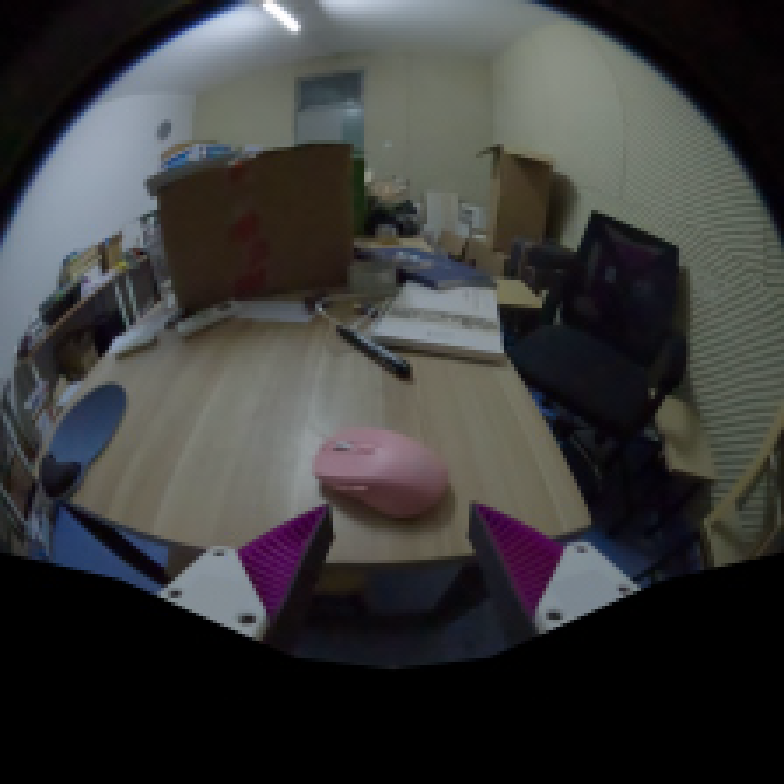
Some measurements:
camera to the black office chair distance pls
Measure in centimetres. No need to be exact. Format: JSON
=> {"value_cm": 93}
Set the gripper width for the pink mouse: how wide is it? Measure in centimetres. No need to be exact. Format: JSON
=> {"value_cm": 6}
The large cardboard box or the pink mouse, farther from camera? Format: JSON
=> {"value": "large cardboard box"}
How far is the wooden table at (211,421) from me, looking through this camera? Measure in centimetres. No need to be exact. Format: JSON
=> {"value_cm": 30}
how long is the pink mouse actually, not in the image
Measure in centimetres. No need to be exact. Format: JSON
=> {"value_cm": 11}
